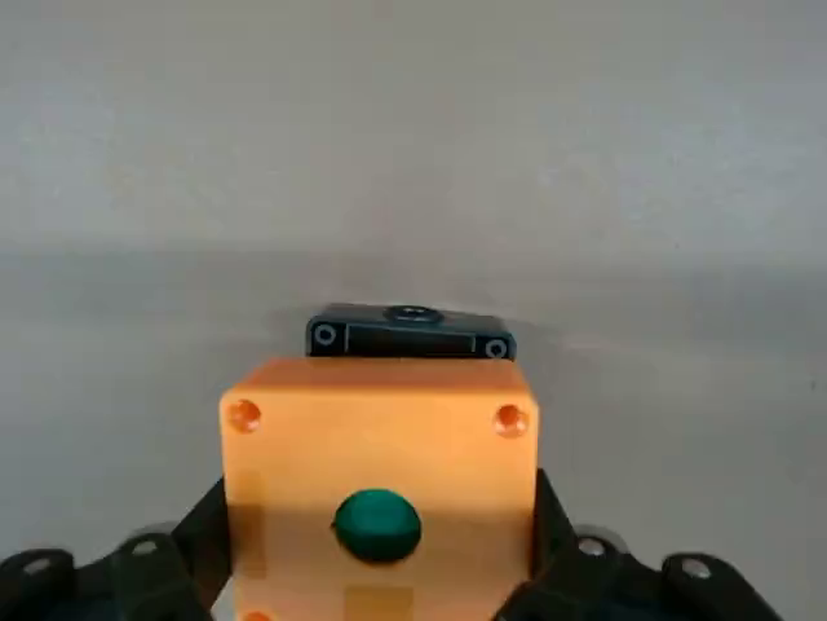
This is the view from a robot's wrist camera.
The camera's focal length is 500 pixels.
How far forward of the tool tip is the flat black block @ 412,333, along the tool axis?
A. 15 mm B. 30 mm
A.
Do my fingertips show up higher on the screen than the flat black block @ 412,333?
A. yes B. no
B.
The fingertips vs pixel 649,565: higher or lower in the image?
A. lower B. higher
B.
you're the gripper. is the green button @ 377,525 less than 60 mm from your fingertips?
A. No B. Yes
B.
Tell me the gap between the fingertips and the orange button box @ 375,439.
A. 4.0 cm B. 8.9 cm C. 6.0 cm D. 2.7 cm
A.
